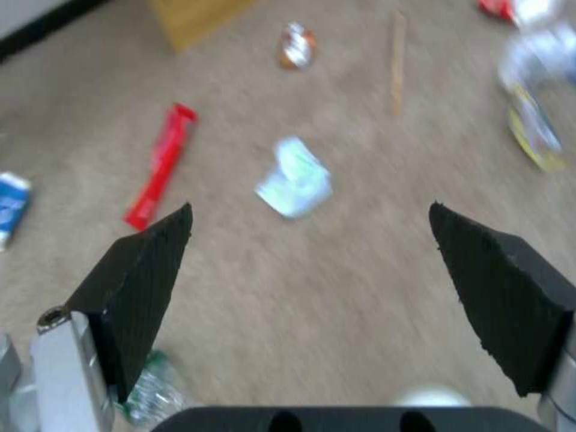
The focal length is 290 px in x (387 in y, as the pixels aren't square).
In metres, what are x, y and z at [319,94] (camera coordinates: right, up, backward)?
(0.066, 0.194, -0.605)

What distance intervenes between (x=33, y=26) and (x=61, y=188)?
2.097 ft

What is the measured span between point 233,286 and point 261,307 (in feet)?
0.178

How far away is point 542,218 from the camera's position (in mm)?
403

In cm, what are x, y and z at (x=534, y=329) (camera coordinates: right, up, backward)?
(6.4, -2.2, -7.4)

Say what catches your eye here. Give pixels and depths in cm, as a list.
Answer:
- pale blue mask (295, 179): 47.2 cm

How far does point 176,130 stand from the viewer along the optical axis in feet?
1.945

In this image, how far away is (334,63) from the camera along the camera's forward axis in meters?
0.640

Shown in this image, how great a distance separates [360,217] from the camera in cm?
46.0

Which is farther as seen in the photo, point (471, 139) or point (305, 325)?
point (471, 139)

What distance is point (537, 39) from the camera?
48.2 cm

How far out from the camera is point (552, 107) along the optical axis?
1.572 feet

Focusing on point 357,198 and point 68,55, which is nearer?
point 357,198

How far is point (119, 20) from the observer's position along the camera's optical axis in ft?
3.109

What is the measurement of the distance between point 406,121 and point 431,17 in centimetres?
26.2

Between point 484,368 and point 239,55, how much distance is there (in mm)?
686

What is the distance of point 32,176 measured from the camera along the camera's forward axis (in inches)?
26.40

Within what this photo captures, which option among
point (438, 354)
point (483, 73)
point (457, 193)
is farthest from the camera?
point (483, 73)
